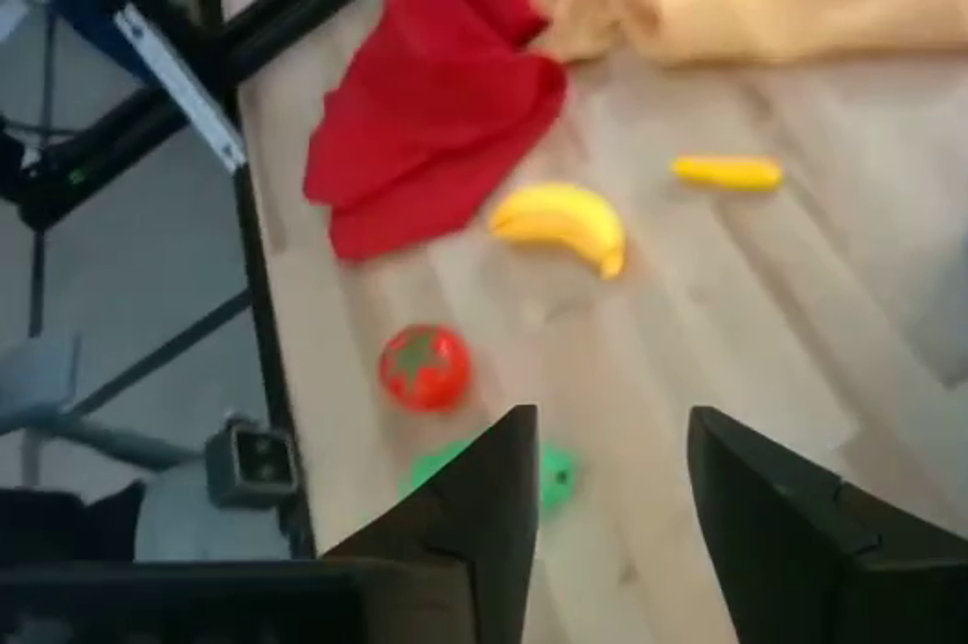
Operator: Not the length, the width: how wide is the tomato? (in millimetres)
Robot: 53 mm
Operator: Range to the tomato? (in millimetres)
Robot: 346 mm
